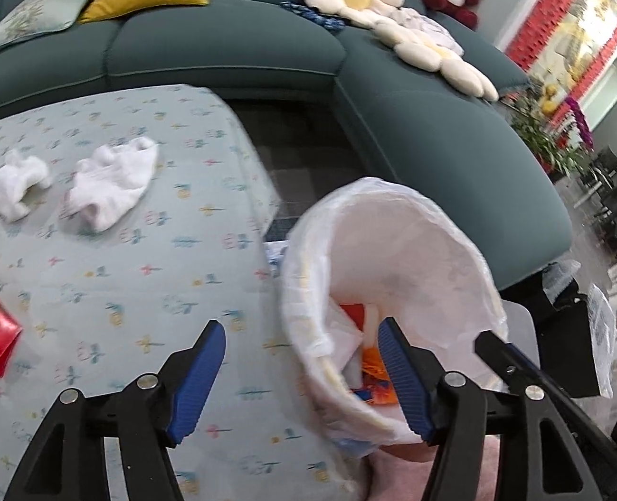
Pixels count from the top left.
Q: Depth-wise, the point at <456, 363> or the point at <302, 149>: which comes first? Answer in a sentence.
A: The point at <456, 363> is in front.
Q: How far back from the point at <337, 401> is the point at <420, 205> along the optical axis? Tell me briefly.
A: Looks like 135 mm.
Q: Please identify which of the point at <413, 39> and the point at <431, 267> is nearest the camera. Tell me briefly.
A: The point at <431, 267>, I think.
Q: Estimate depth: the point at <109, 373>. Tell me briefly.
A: Depth: 163 mm.
